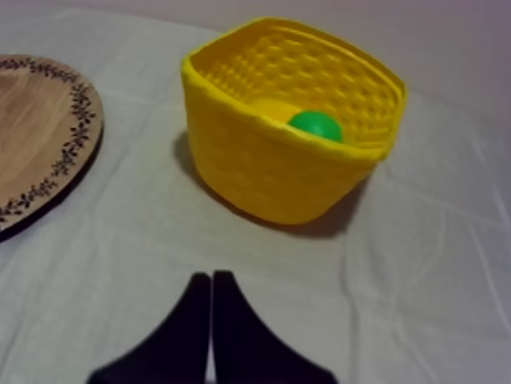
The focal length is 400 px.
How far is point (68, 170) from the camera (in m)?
0.326
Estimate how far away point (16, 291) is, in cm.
25.4
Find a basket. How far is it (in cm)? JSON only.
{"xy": [266, 168], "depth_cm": 29.3}
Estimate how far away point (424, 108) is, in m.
0.578
